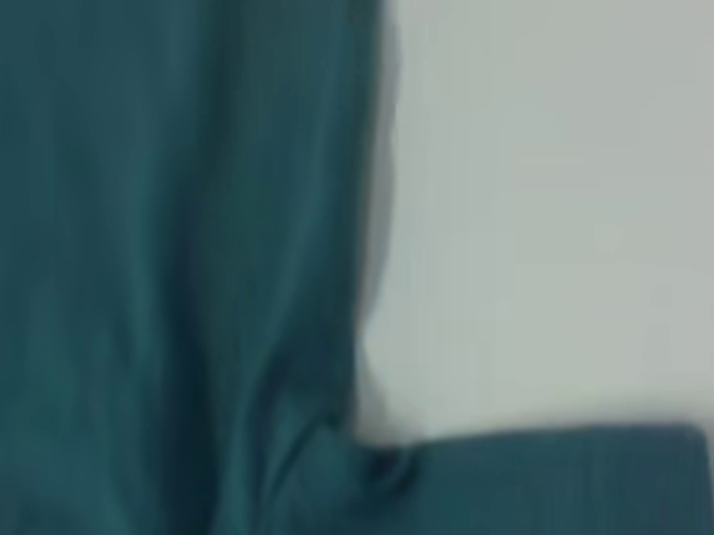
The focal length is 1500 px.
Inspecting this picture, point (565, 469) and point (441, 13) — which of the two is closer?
point (565, 469)

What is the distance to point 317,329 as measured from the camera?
0.317 meters

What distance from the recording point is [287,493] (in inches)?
11.96

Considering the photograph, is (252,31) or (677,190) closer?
(677,190)

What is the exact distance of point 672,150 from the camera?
1.003 feet

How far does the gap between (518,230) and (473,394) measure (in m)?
0.035

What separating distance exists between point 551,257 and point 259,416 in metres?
0.068

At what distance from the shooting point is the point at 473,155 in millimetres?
322

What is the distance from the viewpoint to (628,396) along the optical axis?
0.955ft

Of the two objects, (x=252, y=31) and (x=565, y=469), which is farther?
(x=252, y=31)

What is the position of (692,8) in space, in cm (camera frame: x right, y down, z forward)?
(6.8, -5.3, 31.6)

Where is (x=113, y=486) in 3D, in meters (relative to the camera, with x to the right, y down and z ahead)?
(-0.051, 0.046, 0.315)

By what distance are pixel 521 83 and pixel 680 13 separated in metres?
0.034

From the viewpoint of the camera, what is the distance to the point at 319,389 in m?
0.312

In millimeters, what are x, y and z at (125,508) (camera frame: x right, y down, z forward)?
(-48, 51, 313)

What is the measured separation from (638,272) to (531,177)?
3.1cm

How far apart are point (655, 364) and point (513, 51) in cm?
7.7

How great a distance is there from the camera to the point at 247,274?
0.326 metres

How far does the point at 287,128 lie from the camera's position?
0.337 meters

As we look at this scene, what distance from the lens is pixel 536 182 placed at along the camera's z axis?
31.4 centimetres
